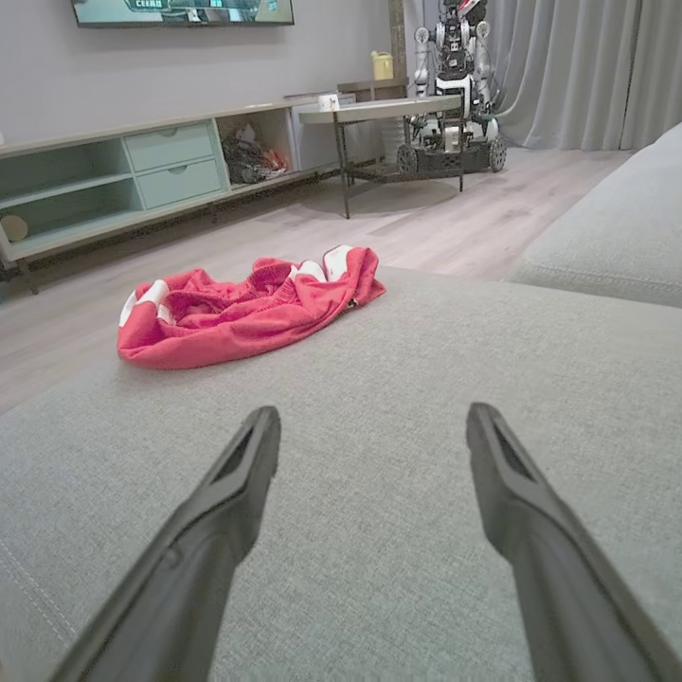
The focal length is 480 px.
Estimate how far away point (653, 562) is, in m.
0.202
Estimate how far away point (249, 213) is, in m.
2.617
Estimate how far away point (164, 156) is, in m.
2.105
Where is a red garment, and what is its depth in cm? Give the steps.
Position in the image: (291, 301)
Endpoints: (118, 334), (377, 282)
Size in the image = √((377 − 118)² + (334 − 282)²) = 264 px
Real size ≈ 24.3 cm
Distance = focal length × real size / size in the image = 480 × 24.3 / 264 = 44.2 cm
